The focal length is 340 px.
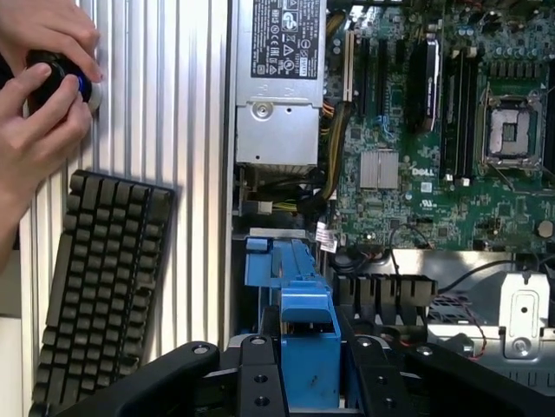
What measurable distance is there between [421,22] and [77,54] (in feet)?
1.31

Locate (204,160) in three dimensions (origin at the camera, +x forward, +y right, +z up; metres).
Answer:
(0.433, -0.092, 0.066)

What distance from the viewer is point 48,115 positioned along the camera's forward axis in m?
0.36

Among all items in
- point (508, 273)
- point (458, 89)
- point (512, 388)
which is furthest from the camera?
point (458, 89)

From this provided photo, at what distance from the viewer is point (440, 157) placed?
407mm

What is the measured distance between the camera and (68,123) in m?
0.37

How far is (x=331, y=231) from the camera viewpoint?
350 millimetres

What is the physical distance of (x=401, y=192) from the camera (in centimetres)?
41.0

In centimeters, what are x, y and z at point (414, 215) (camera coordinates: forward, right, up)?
(41.1, 16.7, -0.3)

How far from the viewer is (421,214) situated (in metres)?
0.41

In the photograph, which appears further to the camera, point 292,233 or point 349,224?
point 349,224

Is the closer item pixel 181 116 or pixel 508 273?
pixel 508 273

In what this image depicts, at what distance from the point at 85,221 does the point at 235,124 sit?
0.25 metres

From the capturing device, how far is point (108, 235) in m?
0.41

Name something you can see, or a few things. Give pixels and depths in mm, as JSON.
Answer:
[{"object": "small black control", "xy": [55, 75], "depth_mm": 373}]

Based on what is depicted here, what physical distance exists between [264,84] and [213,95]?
0.625ft

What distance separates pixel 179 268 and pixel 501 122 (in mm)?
434

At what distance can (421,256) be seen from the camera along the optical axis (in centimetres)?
42.6
